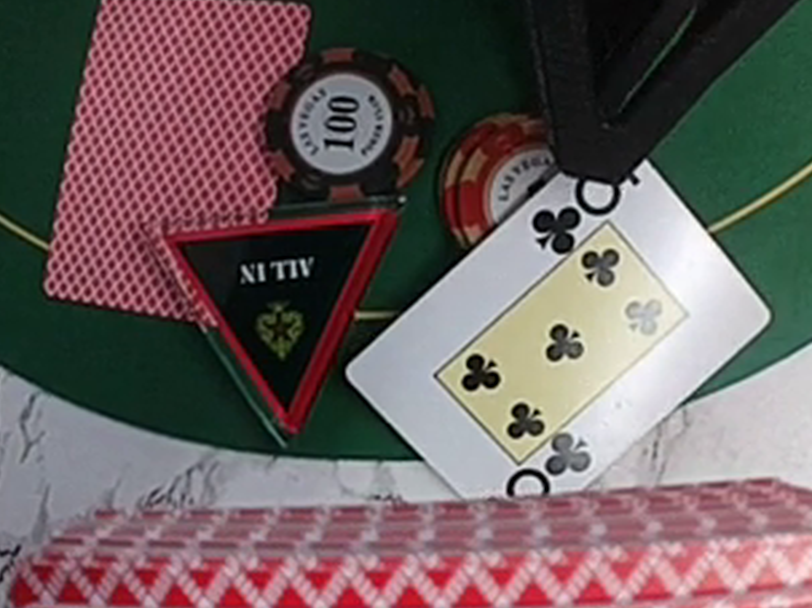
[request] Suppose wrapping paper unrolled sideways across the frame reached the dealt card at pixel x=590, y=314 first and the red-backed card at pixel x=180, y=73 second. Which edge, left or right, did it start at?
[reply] right
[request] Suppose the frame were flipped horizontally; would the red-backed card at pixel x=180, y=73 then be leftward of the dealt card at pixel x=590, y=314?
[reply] no
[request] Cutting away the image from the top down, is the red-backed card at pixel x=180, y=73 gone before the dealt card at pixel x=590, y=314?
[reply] yes
